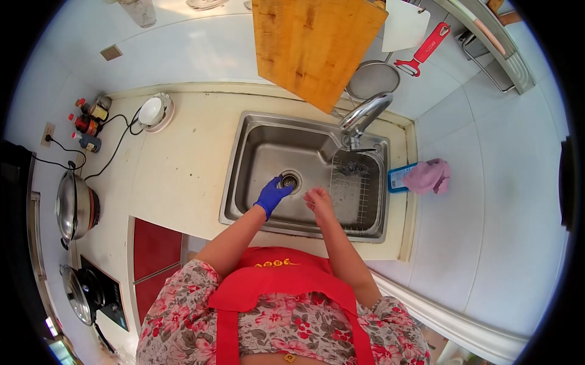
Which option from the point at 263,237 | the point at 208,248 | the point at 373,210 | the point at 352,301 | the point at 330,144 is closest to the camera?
the point at 352,301

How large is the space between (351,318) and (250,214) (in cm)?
31.6

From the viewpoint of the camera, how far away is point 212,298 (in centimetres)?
22.2

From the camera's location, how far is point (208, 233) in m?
0.607

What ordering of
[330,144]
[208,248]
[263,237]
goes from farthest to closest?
[330,144] → [263,237] → [208,248]

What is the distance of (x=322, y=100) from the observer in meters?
0.417

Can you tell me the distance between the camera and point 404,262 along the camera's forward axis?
58.6cm

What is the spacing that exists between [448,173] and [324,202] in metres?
0.403

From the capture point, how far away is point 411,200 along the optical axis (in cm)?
63.9

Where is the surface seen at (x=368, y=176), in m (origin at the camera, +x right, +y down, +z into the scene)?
(0.346, -0.034, 0.746)

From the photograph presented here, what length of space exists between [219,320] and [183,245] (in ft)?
4.145

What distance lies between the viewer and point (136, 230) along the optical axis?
1328 mm

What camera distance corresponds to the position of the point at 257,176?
33.29 inches

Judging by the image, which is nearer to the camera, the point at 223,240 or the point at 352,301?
the point at 352,301

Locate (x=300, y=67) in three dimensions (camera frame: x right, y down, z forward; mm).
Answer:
(29, -255, 352)

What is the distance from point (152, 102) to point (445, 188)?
1.137m

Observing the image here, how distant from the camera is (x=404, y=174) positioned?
0.563 m

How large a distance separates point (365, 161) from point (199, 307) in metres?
0.769

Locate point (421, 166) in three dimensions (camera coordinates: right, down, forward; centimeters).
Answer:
(43.6, -6.0, 49.8)

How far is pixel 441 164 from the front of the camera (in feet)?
1.398

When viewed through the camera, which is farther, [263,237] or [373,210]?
[373,210]

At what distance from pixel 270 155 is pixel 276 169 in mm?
70

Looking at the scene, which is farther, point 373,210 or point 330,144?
point 330,144
